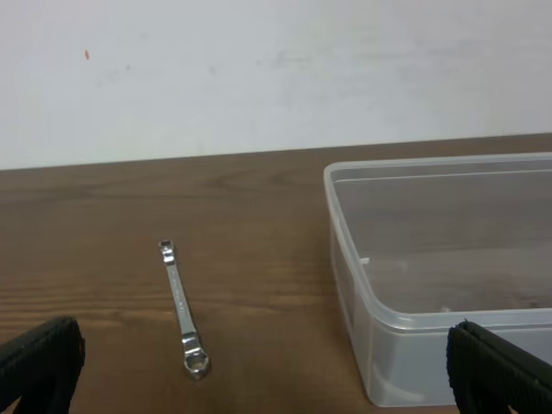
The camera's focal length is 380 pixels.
Sideways distance, fingertips to the silver wrench at (x=181, y=309)?
Answer:
7.3 centimetres left
Along the approach direction, how far must the gripper still advance to reach the silver wrench at (x=181, y=309)?
Answer:
18.1 centimetres
